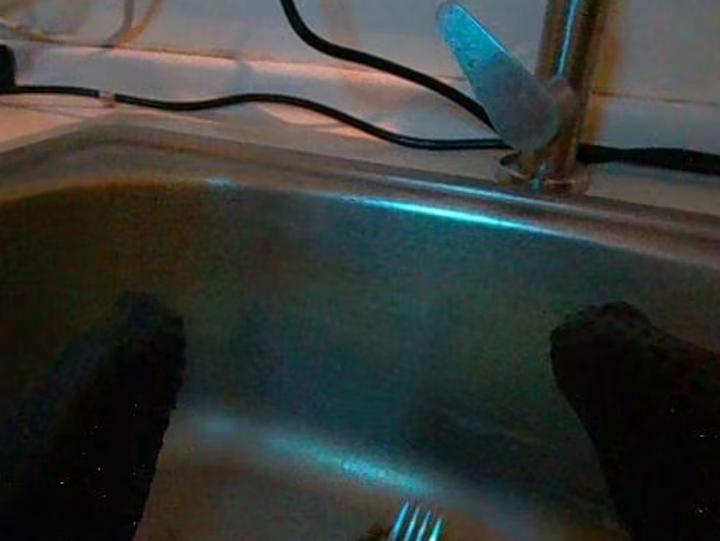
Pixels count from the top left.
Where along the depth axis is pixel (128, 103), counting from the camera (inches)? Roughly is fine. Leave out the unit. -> 16
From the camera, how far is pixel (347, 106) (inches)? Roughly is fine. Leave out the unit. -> 14
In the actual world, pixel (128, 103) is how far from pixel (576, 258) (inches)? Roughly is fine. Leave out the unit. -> 12
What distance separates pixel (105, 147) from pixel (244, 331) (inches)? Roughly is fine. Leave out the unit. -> 5
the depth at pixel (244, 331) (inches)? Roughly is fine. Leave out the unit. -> 13
